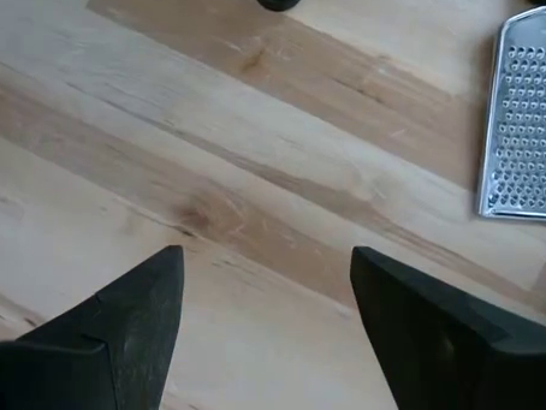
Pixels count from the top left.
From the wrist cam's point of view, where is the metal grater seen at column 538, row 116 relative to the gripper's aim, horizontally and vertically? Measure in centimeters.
Right by 15.5 cm, up by 2.2 cm

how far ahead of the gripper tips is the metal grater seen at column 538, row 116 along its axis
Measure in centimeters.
11.7 cm

